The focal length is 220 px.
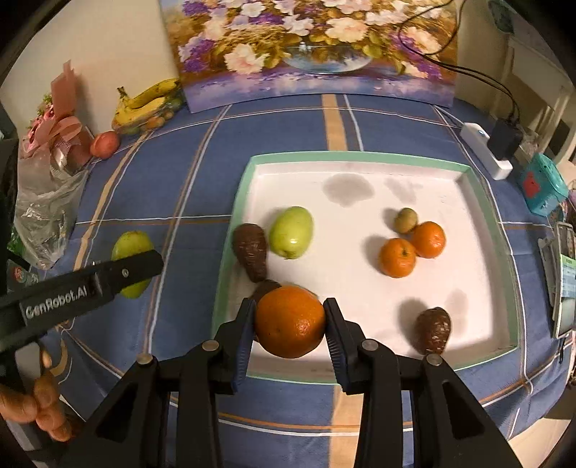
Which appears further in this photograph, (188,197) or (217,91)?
(217,91)

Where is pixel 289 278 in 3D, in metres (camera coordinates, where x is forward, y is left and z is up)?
(0.200, -0.002, -0.029)

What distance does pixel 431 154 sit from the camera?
9.79 inches

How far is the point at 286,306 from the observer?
0.318 feet

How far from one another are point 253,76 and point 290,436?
535mm

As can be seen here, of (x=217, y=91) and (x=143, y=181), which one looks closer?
(x=143, y=181)

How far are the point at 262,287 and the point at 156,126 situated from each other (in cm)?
48.1

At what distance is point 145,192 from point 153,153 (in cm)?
10.9

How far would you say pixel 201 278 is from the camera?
0.215 m

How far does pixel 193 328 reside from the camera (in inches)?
7.55

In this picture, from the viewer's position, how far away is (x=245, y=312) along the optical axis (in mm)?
97

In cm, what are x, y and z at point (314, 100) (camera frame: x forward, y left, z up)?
(33.8, -5.0, 26.8)

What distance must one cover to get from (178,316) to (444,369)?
0.223 meters

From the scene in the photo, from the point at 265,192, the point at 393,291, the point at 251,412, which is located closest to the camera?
the point at 251,412

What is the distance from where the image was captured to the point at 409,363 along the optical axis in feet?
0.216

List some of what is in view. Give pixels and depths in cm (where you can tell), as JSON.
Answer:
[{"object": "smooth green mango", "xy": [292, 232], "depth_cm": 18.4}, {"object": "little brown kiwi-like fruit", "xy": [406, 220], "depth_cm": 18.9}, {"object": "crumpled clear plastic bag", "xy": [43, 212]}, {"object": "blue checked tablecloth", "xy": [288, 119], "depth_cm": 31.4}, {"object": "floral painting", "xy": [310, 47]}, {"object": "red apple", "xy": [104, 144]}]

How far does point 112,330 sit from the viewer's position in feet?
0.644

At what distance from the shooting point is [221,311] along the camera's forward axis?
0.177 m
